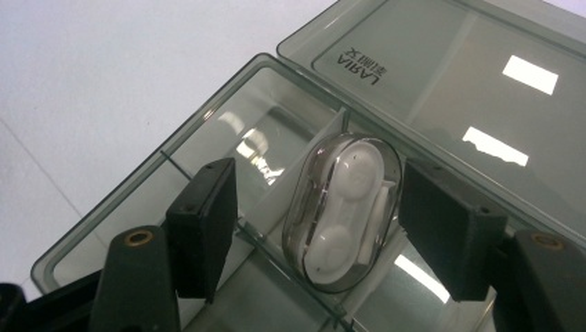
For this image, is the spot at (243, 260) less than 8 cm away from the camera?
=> No.
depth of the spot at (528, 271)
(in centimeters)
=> 5.6 cm.
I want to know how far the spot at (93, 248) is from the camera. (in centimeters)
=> 14.2 cm.
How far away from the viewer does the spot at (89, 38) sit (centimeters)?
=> 20.9 cm.
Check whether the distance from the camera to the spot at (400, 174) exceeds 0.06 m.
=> Yes.
